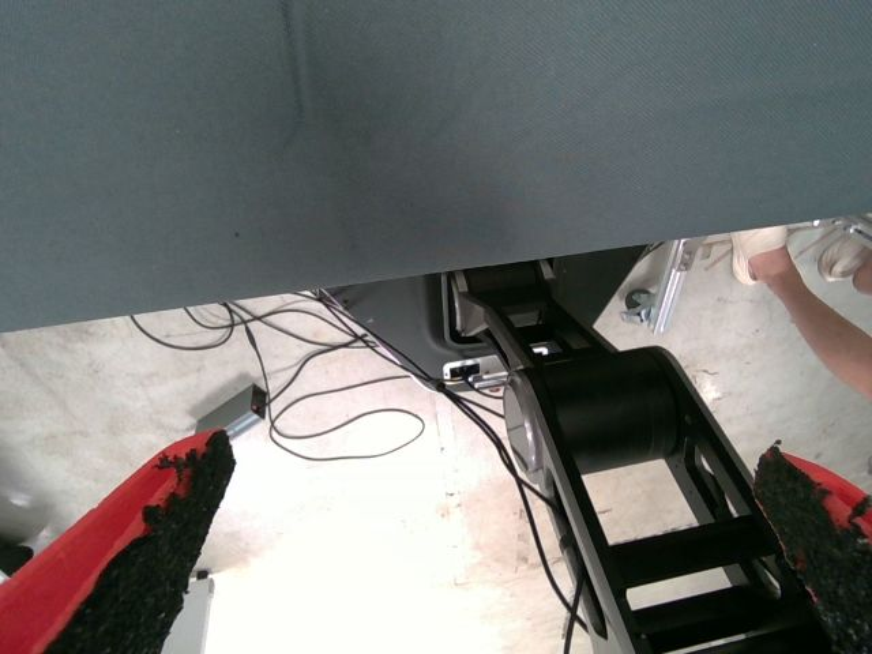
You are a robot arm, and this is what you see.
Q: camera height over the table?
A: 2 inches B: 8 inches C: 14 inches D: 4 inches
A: B: 8 inches
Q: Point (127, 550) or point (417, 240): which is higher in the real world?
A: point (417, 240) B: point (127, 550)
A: B: point (127, 550)
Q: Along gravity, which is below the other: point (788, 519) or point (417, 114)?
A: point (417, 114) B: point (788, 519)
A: A: point (417, 114)
